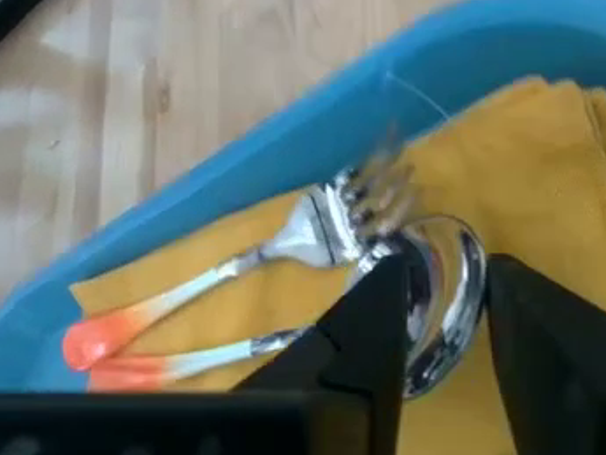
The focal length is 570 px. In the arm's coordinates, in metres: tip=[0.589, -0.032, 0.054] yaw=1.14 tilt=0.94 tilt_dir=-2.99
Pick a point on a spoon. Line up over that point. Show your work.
Spoon: at (443, 297)
Where the gripper would land: (462, 281)
Gap right in the image ≈ -0.004 m
Gap up in the image ≈ -0.003 m
Image right, in the arm's axes = (cos(yaw), sin(yaw)) = (cos(1.14), sin(1.14)) = (0.418, 0.909)
Image up, in the arm's axes = (-sin(yaw), cos(yaw)) = (-0.909, 0.418)
Move = gap right × image right + gap up × image up = -0.004 × (0.418, 0.909) + (-0.003) × (-0.909, 0.418) = (0.001, -0.005) m
Target = tip + move = (0.589, -0.032) + (0.001, -0.005) = (0.590, -0.037) m
Length of the move = √(0.001² + (-0.005)²) = 0.005 m
Lined up to begin with (within 0.02 m)? 0.005 < 0.02, so yes
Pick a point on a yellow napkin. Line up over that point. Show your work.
Yellow napkin: at (562, 194)
Where the gripper would land: (462, 281)
Gap right in the image ≈ 0.018 m
Gap up in the image ≈ 0.017 m
Image right, in the arm's axes = (cos(yaw), sin(yaw)) = (cos(1.14), sin(1.14)) = (0.418, 0.909)
Image up, in the arm's axes = (-sin(yaw), cos(yaw)) = (-0.909, 0.418)
Move = gap right × image right + gap up × image up = 0.018 × (0.418, 0.909) + 0.017 × (-0.909, 0.418) = (-0.008, 0.023) m
Target = tip + move = (0.589, -0.032) + (-0.008, 0.023) = (0.581, -0.009) m
Length of the move = √((-0.008)² + 0.023²) = 0.024 m
Lined up to begin with (within 0.02 m)? 0.024 ≥ 0.02, so no
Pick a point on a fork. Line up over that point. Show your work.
Fork: at (264, 255)
Where the gripper would land: (462, 281)
Gap right in the image ≈ -0.082 m
Gap up in the image ≈ 0.021 m
Image right, in the arm's axes = (cos(yaw), sin(yaw)) = (cos(1.14), sin(1.14)) = (0.418, 0.909)
Image up, in the arm's axes = (-sin(yaw), cos(yaw)) = (-0.909, 0.418)
Move = gap right × image right + gap up × image up = -0.082 × (0.418, 0.909) + 0.021 × (-0.909, 0.418) = (-0.053, -0.066) m
Target = tip + move = (0.589, -0.032) + (-0.053, -0.066) = (0.536, -0.098) m
Length of the move = √((-0.053)² + (-0.066)²) = 0.085 m
Lined up to begin with (within 0.02 m)? 0.085 ≥ 0.02, so no
